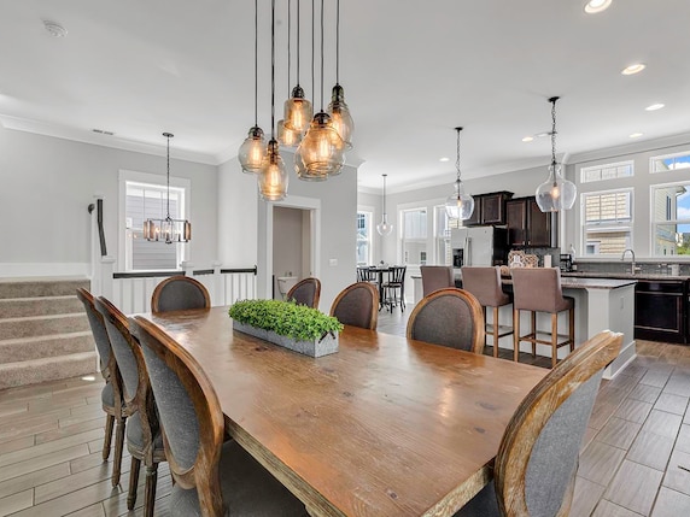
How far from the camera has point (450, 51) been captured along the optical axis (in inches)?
120

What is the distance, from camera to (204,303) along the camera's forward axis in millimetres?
3255

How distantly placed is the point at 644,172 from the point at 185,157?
7.25 meters

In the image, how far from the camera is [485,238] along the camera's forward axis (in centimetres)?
672

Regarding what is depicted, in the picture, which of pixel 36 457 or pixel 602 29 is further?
pixel 602 29

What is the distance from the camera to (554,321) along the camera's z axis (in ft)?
11.2

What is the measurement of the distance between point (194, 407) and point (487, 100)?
426 cm

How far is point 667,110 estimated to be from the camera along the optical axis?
430cm

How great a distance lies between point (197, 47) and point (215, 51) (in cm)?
14

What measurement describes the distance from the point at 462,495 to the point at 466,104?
14.0 ft

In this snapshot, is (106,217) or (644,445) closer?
(644,445)

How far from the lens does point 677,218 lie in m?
5.27

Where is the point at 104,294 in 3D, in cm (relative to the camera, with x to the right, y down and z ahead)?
(-263, 40, 412)

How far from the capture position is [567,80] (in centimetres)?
355

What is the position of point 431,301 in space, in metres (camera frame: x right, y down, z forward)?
(0.48, 0.24, 2.01)

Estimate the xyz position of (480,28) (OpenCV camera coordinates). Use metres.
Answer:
(1.03, -1.74, 2.73)

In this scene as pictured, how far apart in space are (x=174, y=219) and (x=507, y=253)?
578cm

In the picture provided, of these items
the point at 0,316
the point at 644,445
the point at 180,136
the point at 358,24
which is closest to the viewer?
the point at 644,445

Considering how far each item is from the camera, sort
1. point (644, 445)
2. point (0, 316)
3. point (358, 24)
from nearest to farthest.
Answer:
point (644, 445) < point (358, 24) < point (0, 316)

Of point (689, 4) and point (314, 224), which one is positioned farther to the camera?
point (314, 224)

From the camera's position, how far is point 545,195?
4.47m

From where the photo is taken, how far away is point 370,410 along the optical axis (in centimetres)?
107

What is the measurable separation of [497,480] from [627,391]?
3278mm
